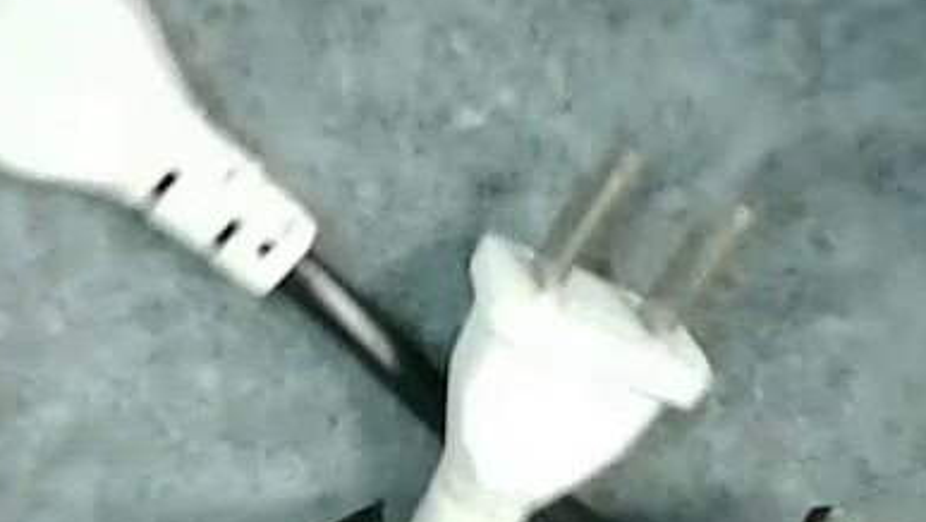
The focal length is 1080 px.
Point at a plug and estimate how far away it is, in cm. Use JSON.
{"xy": [568, 365], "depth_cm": 9.9}
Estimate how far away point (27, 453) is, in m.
0.120
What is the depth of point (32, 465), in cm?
12.0
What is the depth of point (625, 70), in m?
0.104
